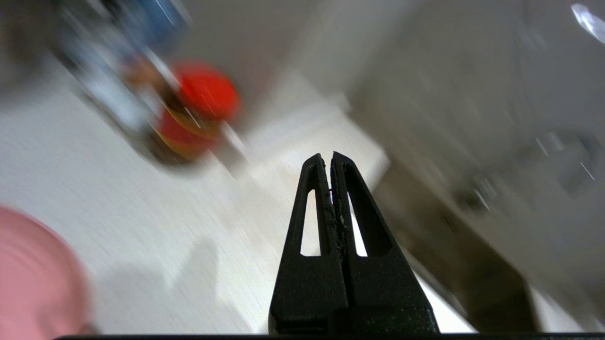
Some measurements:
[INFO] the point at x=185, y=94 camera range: 0.327 m
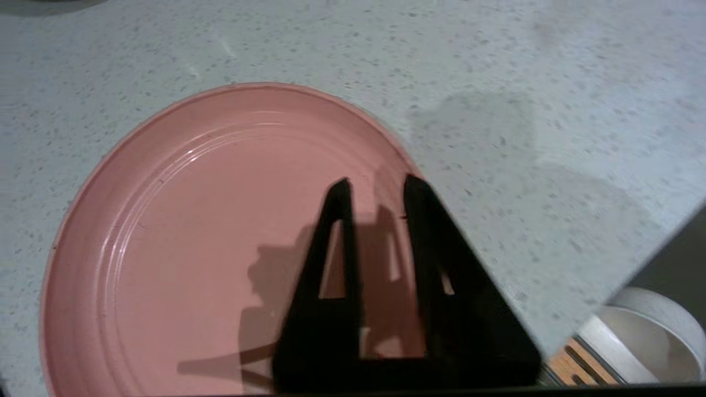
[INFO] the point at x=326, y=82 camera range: 0.224 m
